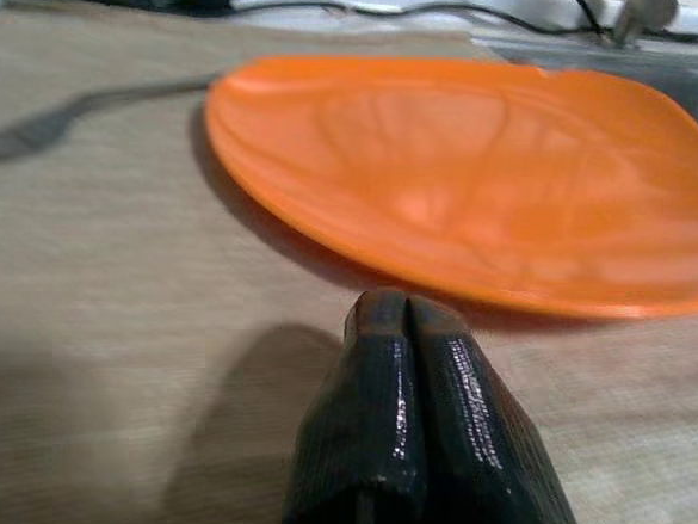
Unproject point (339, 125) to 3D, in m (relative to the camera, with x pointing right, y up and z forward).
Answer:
(-0.004, 0.061, 0.219)

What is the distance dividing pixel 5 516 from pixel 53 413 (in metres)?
0.019

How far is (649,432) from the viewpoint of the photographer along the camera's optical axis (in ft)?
0.353

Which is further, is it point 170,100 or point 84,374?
point 170,100

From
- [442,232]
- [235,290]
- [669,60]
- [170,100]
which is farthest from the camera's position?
[669,60]

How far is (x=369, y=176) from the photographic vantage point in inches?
7.43

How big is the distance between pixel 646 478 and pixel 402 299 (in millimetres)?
65

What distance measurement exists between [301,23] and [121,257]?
336 mm

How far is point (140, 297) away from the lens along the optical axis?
12.2 centimetres

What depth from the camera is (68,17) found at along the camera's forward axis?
0.306 metres

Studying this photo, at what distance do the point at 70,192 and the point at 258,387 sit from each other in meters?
0.100

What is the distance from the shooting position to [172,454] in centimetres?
9.0

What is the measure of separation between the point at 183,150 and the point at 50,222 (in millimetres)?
60

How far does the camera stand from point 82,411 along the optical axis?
9.5 centimetres

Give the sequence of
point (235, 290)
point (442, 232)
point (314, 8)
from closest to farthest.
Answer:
point (235, 290) → point (442, 232) → point (314, 8)

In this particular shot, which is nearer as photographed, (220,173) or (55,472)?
(55,472)

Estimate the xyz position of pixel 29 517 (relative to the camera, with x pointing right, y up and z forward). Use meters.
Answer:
(-0.052, -0.042, 0.080)

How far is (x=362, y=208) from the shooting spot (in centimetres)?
16.9

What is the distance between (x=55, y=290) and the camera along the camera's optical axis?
0.121 m

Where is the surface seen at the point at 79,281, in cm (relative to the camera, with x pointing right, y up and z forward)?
(-6.9, -0.5, 12.5)

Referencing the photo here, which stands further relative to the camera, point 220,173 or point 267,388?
point 220,173

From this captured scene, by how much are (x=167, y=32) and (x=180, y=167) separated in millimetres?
189

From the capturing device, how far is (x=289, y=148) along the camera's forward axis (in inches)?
7.67
